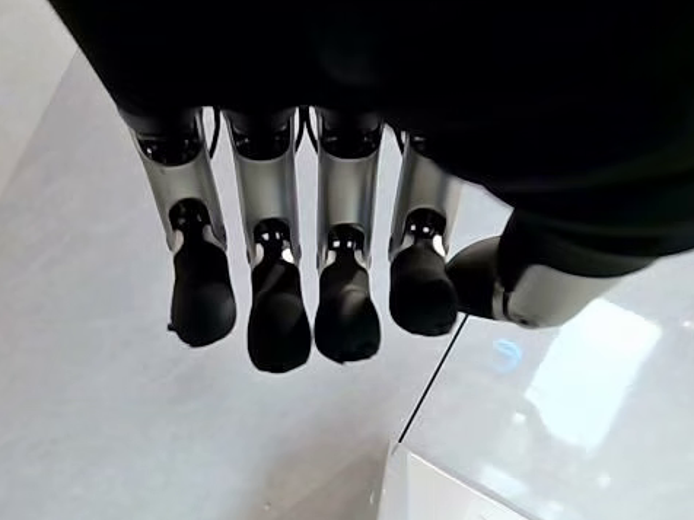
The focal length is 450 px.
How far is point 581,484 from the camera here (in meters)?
0.79

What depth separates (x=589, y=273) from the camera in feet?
0.29

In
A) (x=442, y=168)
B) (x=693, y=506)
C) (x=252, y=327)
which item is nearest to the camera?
(x=442, y=168)

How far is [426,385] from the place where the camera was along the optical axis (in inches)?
33.21

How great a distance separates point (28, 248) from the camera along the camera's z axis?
3.275ft

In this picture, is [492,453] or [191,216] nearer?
[191,216]

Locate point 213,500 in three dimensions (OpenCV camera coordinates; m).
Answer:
(-0.258, 0.467, 0.837)

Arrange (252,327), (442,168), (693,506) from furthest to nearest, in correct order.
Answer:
(693,506) > (252,327) > (442,168)

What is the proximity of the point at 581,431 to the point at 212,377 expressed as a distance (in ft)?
2.25

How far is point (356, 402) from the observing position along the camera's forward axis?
33.42 inches

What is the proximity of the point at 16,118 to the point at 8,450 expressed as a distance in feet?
2.42

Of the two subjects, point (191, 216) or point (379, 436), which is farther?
point (379, 436)

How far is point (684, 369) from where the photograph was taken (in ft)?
2.65

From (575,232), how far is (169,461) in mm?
967

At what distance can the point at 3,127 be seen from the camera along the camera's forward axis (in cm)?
99.4

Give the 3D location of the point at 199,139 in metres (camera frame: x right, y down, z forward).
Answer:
(-0.039, -0.032, 0.121)

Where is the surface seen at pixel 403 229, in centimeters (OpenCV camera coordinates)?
(1.6, -0.9, 13.7)

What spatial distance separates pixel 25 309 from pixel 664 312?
127.6 centimetres

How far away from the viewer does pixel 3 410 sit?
92.3 centimetres

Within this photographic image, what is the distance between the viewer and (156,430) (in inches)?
34.54

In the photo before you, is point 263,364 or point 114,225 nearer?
point 263,364

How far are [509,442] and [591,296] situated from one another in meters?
0.81

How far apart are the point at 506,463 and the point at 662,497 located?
0.25 m
